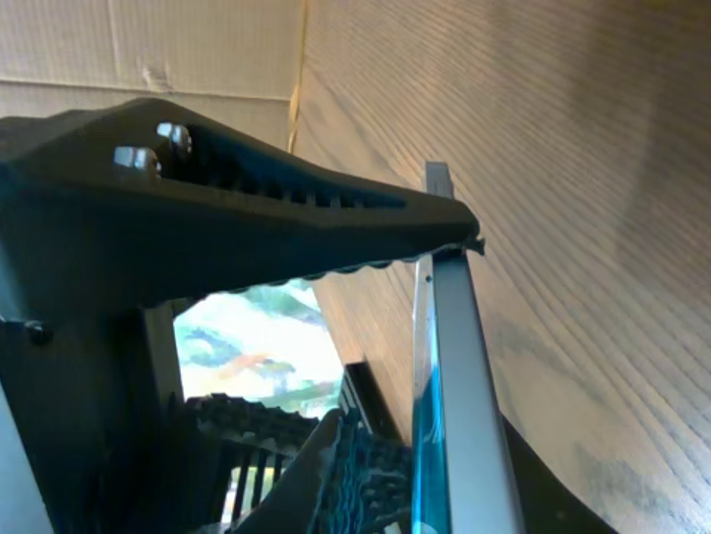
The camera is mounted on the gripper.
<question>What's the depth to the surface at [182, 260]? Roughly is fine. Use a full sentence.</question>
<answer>The camera is separated from the surface at [182, 260] by 0.07 meters.</answer>
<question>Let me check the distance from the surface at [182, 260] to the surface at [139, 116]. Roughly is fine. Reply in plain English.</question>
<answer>Straight-line distance, the surface at [182, 260] to the surface at [139, 116]: 0.04 meters.</answer>
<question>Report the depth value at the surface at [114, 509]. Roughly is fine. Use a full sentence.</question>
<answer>The camera depth at the surface at [114, 509] is 0.11 meters.</answer>
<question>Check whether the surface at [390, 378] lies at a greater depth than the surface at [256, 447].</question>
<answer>yes</answer>
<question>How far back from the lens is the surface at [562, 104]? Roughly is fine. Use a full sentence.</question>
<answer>The surface at [562, 104] appears at a camera distance of 0.21 meters.</answer>
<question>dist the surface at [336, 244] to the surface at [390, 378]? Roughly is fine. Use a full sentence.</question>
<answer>A straight line from the surface at [336, 244] to the surface at [390, 378] would be 0.35 meters long.</answer>
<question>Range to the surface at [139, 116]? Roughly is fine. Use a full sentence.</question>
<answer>The camera depth at the surface at [139, 116] is 0.09 meters.</answer>
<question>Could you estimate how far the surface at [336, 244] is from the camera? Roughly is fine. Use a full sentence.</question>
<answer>The surface at [336, 244] lies at roughly 0.08 meters from the camera.</answer>
